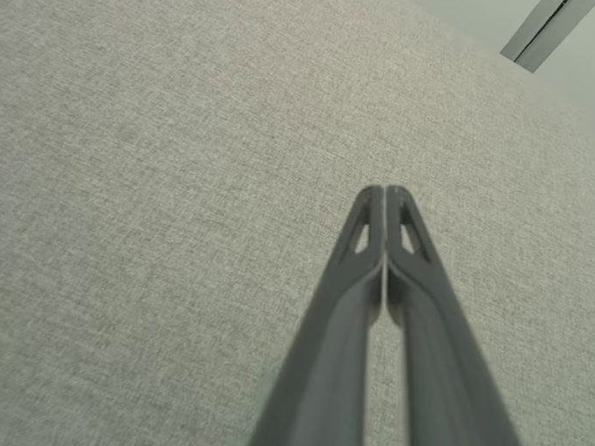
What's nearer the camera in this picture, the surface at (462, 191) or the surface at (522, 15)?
the surface at (462, 191)

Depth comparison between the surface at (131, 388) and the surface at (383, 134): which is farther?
the surface at (383, 134)

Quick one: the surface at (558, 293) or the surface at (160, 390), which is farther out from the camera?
the surface at (558, 293)

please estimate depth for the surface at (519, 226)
~23.4cm

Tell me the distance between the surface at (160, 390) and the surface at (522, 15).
~74.1cm

